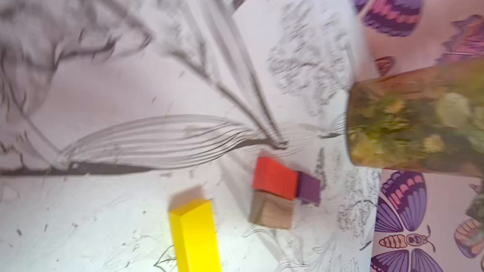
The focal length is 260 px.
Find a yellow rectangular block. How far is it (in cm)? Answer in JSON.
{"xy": [192, 219], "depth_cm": 17.9}
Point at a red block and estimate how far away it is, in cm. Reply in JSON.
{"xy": [276, 180], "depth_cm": 25.7}
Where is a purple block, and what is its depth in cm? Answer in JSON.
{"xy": [310, 185], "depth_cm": 31.2}
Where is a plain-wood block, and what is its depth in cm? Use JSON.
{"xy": [271, 209], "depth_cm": 25.2}
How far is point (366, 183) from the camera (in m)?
0.552
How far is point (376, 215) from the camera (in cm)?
66.6
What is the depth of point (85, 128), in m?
0.141
